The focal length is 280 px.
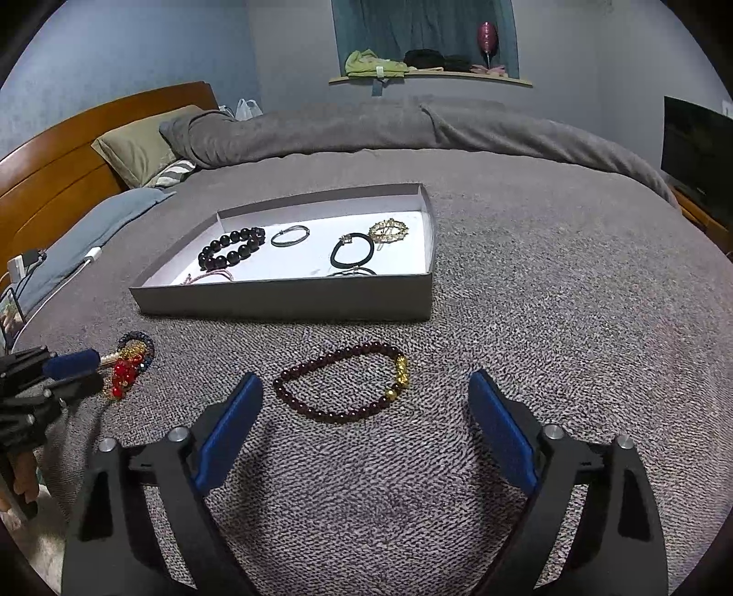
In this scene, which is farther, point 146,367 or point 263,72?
point 263,72

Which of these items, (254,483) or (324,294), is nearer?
(254,483)

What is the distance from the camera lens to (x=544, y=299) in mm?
176

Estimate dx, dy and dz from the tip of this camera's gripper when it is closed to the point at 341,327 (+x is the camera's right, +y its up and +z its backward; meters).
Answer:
(-0.015, 0.020, -0.055)

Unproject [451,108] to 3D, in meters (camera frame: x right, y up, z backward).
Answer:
(0.249, 0.545, -0.637)

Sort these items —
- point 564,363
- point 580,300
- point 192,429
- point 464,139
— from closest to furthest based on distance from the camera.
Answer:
point 192,429 → point 564,363 → point 580,300 → point 464,139

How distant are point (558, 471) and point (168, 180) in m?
1.246

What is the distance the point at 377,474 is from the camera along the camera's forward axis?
4.18 inches

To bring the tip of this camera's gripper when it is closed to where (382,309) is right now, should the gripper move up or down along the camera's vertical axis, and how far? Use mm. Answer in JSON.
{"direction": "up", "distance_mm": 31}

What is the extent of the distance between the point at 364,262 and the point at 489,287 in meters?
0.107

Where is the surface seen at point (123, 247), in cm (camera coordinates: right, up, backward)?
(-52.3, 11.7, -44.3)

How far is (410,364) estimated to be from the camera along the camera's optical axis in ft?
0.503

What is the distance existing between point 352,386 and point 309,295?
0.216 ft

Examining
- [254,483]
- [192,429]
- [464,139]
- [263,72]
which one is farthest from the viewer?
[263,72]

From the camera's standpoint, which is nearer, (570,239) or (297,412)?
(297,412)

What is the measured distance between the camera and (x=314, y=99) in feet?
6.237

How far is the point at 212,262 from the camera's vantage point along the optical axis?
282mm

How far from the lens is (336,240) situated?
28.9 cm

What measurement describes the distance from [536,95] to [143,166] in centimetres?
256.7

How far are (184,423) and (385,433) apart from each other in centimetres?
11.7

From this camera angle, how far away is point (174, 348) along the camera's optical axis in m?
0.187

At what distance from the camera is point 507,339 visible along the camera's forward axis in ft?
0.504

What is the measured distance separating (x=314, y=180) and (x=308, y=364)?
0.442 meters

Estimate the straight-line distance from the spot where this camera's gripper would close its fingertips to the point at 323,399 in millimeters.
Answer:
30

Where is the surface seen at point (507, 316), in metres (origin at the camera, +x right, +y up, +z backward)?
(0.095, -0.010, -0.169)

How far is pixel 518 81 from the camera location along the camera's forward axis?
1420 mm

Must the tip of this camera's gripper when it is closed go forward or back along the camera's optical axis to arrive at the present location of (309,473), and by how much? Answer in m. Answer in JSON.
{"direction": "back", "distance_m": 0.020}
